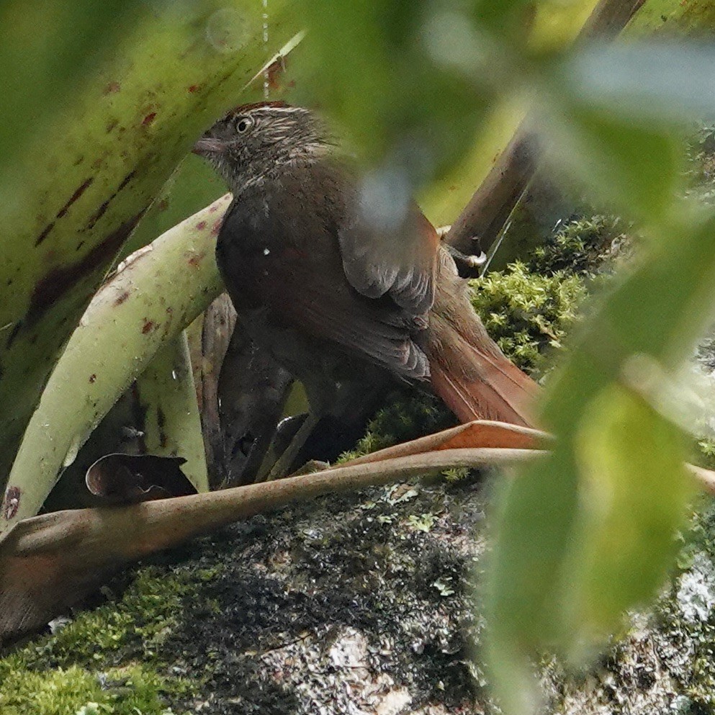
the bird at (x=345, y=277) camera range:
452 millimetres
